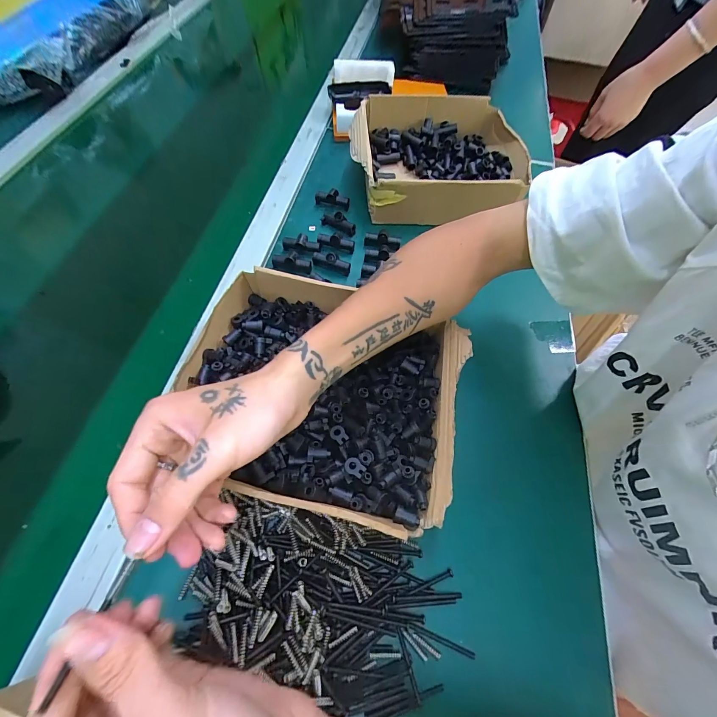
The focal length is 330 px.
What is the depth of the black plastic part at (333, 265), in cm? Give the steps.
Endpoints: (312, 256), (350, 270)
Real span ≈ 5.2 cm
Apparent span = √((350 − 312)² + (270 − 256)²) = 40 px
Distance = focal length × real span / apparent span = 330 × 5.2 / 40 = 42.9 cm
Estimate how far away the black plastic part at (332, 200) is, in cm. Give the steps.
Endpoints: (315, 194), (349, 202)
Real span ≈ 5.2 cm
Apparent span = √((349 − 315)² + (202 − 194)²) = 35 px
Distance = focal length × real span / apparent span = 330 × 5.2 / 35 = 49.0 cm
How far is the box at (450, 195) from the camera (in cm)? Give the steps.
Endpoints: (350, 157), (530, 157)
Real span ≈ 26.9 cm
Apparent span = 530 − 350 = 180 px
Distance = focal length × real span / apparent span = 330 × 26.9 / 180 = 49.3 cm
